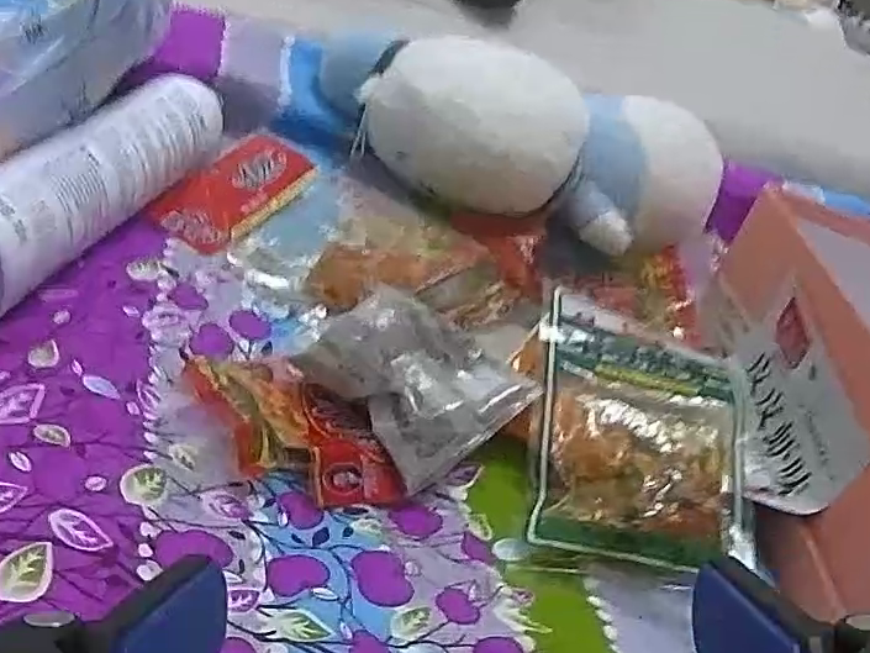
### If a tool sweeps the plush toy seen at x=474, y=125 leftward in the camera image, does the plush toy seen at x=474, y=125 get closer to the white can seen at x=42, y=207?
Yes

### If the plush toy seen at x=474, y=125 tows the white can seen at x=42, y=207 behind it, which way is the pair heading in the image, right or left?
Right

